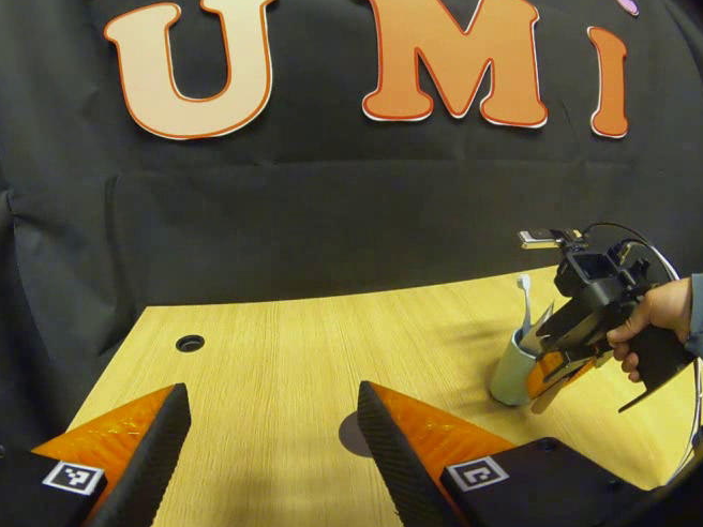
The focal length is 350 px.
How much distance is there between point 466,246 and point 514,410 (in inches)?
16.29

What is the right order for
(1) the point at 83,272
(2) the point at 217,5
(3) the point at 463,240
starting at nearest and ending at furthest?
(2) the point at 217,5
(1) the point at 83,272
(3) the point at 463,240

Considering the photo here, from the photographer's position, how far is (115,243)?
0.58 metres

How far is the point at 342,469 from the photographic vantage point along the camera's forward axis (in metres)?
0.36

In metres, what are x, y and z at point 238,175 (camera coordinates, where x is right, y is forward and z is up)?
(-0.195, 0.562, 0.178)

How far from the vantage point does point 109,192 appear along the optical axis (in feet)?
1.72

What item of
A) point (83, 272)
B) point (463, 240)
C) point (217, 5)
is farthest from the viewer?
point (463, 240)

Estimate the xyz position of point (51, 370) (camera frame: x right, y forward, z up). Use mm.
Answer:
(-666, 532, -307)

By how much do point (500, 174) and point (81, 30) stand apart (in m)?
0.89

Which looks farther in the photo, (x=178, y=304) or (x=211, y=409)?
(x=178, y=304)

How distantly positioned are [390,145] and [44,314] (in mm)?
794

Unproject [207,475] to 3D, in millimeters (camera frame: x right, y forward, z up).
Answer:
(-157, 326, -308)

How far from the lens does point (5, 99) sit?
0.30 m

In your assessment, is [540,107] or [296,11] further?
[540,107]

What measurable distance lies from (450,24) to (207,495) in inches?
34.15

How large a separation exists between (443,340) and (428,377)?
0.355ft

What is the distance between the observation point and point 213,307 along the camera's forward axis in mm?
702

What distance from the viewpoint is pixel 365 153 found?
0.58 m

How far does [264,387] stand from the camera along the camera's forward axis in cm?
49.7

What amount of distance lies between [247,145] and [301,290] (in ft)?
1.19

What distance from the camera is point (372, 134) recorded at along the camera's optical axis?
1.837 ft

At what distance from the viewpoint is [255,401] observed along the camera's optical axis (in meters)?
0.47

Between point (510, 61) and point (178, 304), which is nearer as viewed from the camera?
point (510, 61)
